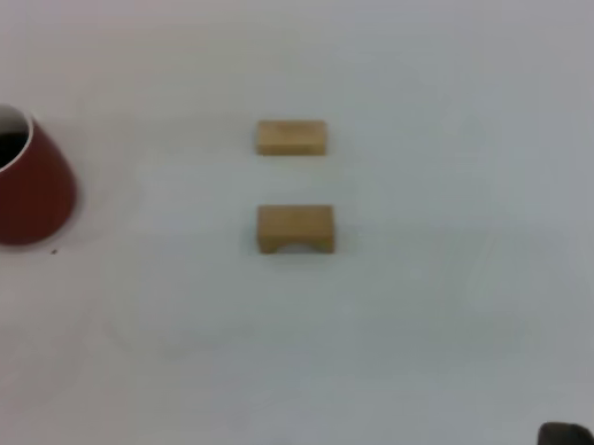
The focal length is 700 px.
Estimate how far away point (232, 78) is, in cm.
68.7
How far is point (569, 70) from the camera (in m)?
0.697
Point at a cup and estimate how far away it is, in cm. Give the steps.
Position in the image: (22, 189)
Edge pixels: (32, 116), (32, 242)
Apparent span = 242 - 116 = 126 px
True span ≈ 10.2 cm
Distance from the camera = focal length * true span / apparent span = 700 * 10.2 / 126 = 56.7 cm
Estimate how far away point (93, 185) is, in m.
0.616
